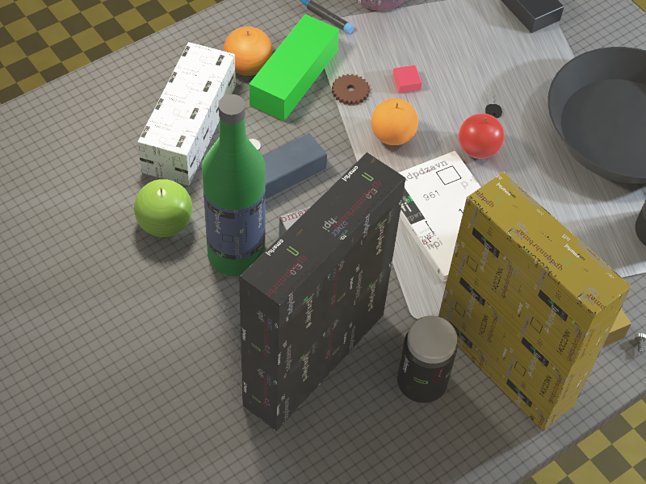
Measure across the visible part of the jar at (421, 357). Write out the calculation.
Actual size ≈ 6.0 cm
Edges: (402, 352), (452, 366)
Size in pixels = √((452 − 402)² + (366 − 352)²) = 52 px
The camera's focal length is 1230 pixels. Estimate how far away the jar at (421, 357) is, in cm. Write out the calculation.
Distance = focal length × actual size / size in pixels = 1230 × 6.0 / 52 = 141.9 cm
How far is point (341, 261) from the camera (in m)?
1.32
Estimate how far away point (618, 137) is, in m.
1.75
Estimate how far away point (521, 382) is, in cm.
147.3
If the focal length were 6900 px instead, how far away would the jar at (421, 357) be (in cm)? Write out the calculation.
Distance = focal length × actual size / size in pixels = 6900 × 6.0 / 52 = 796.2 cm
